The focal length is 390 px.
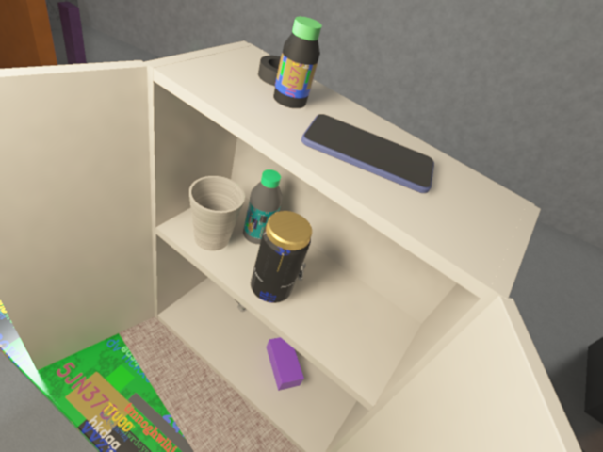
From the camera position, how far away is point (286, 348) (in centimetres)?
81.4

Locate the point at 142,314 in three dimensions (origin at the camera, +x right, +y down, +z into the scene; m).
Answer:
(-0.332, 0.186, 0.813)

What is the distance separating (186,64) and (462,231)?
383mm

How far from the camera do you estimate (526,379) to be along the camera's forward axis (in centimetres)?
28.8

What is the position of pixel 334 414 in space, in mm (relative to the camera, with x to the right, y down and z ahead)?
(67, 380, 780)

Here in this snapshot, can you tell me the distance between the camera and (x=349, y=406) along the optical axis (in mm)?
800

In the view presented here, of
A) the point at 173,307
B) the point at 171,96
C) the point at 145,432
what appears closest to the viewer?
the point at 171,96

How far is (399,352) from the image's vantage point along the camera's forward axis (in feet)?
1.95

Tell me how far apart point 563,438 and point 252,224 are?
48.9cm

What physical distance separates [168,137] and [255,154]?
17.4 centimetres

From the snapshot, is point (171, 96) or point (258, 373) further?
point (258, 373)

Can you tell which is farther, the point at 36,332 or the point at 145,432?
the point at 145,432

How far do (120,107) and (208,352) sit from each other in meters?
0.53

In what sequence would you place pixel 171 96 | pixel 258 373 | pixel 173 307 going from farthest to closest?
pixel 173 307 > pixel 258 373 > pixel 171 96

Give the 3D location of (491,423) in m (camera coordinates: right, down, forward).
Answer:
(0.154, 0.160, 0.315)

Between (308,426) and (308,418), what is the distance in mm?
14

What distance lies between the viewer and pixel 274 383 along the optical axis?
794mm

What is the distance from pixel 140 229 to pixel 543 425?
585 mm

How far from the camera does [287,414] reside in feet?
2.49

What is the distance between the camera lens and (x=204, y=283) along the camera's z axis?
921 millimetres

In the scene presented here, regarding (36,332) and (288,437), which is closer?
(36,332)

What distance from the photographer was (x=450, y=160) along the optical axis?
0.48 metres

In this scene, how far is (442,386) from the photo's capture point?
1.279 feet
